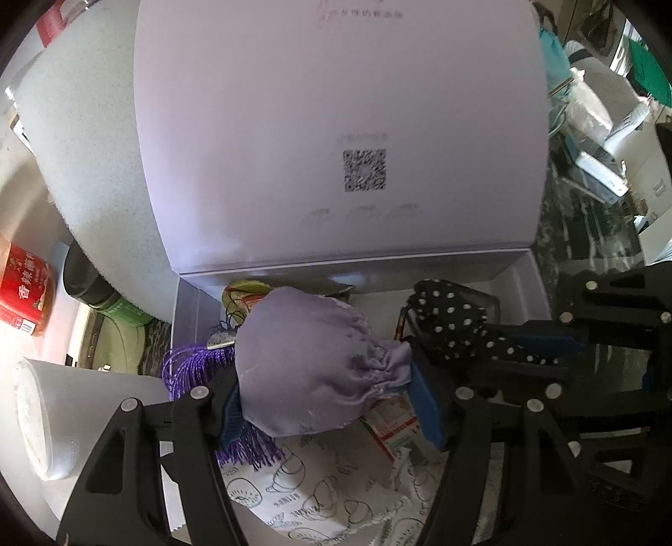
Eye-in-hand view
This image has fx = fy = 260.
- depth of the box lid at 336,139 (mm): 97
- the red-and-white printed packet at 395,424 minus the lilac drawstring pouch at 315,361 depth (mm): 61
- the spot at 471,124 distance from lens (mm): 95
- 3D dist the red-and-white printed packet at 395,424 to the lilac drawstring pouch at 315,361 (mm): 100
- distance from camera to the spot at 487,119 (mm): 93
